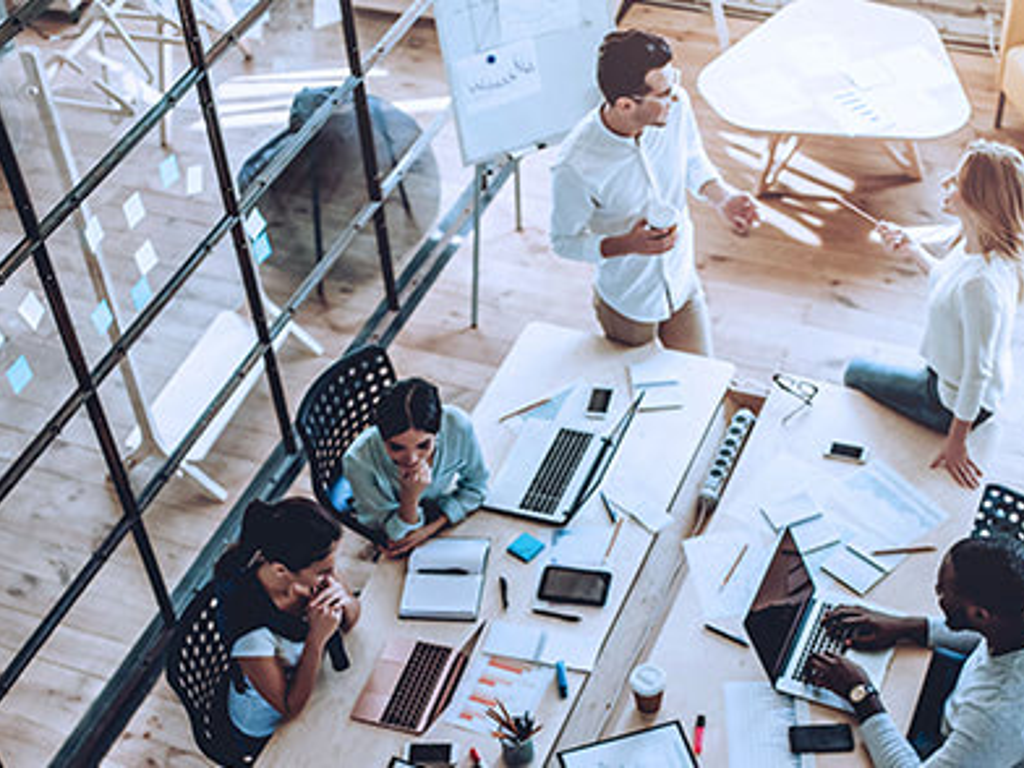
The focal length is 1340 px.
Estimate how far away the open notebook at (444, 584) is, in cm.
362.3
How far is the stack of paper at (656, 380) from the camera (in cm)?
420.3
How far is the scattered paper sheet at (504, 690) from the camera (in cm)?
336.5
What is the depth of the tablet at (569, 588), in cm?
358.4
